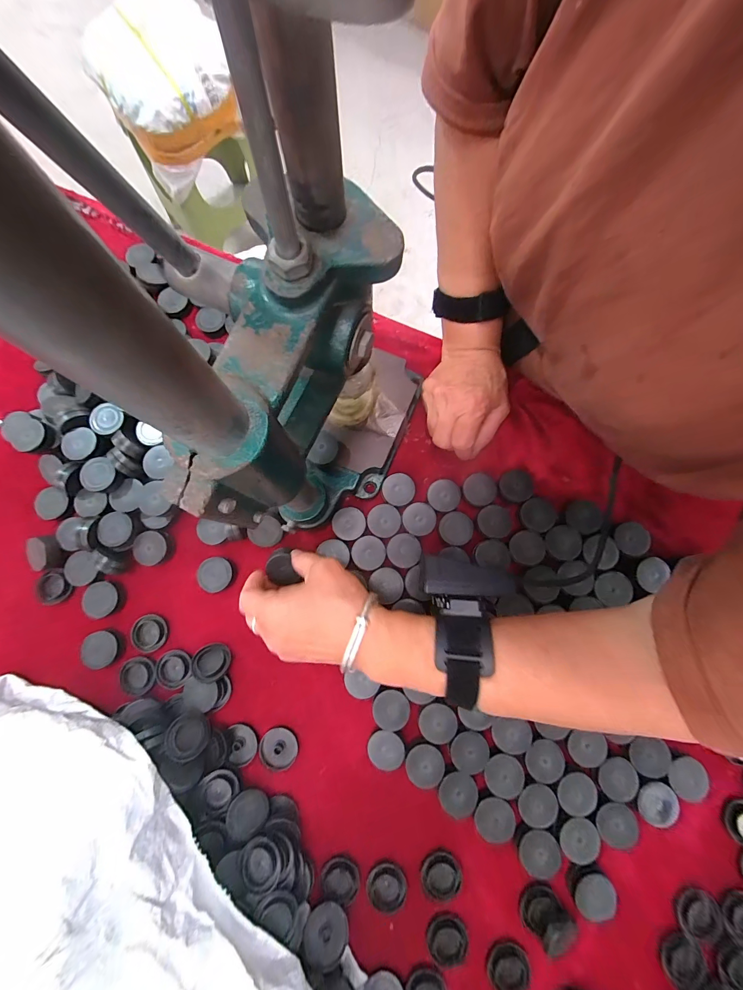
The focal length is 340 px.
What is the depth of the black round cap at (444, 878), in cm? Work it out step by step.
Opposite edges: (440, 849), (440, 901)
Actual span ~ 4.3 cm
Span in the image = 901 - 849 = 52 px
Distance from the camera = focal length * actual span / span in the image = 340 * 4.3 / 52 = 28.1 cm
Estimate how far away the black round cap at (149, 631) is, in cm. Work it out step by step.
Opposite edges: (149, 614), (149, 653)
Actual span ~ 3.7 cm
Span in the image = 653 - 614 = 39 px
Distance from the camera = focal length * actual span / span in the image = 340 * 3.7 / 39 = 32.3 cm
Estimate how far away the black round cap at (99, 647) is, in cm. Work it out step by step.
Opposite edges: (80, 649), (123, 649)
Actual span ~ 4.0 cm
Span in the image = 123 - 80 = 43 px
Distance from the camera = focal length * actual span / span in the image = 340 * 4.0 / 43 = 31.6 cm
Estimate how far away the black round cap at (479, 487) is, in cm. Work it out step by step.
Opposite edges: (461, 489), (497, 489)
Actual span ~ 3.5 cm
Span in the image = 497 - 461 = 36 px
Distance from the camera = focal length * actual span / span in the image = 340 * 3.5 / 36 = 33.1 cm
